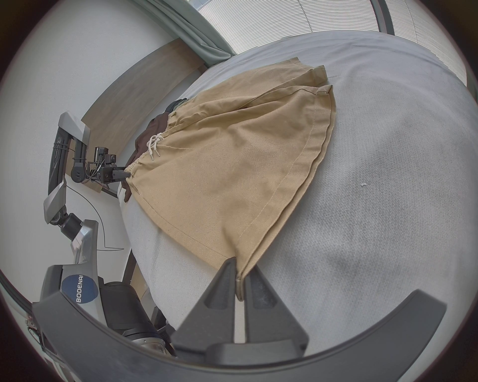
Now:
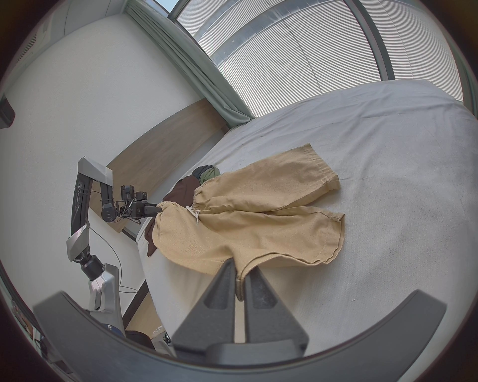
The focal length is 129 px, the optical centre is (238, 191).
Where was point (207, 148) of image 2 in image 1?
[183, 89]
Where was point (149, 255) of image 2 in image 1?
[126, 201]
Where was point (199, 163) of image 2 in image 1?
[173, 101]
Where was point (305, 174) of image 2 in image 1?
[288, 75]
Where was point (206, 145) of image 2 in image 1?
[181, 87]
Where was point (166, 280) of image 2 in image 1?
[140, 215]
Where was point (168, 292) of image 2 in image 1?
[141, 226]
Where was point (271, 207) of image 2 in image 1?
[248, 99]
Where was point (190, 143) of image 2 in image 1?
[163, 85]
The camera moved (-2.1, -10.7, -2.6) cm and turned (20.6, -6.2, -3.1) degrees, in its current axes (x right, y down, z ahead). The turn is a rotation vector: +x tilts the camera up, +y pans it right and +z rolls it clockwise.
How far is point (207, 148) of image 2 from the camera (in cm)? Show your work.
In image 1: (183, 89)
Lens distortion: too large to triangulate
Estimated depth ≈ 124.2 cm
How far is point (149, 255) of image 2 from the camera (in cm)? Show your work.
In image 1: (126, 201)
Lens distortion: too large to triangulate
Estimated depth ≈ 44.5 cm
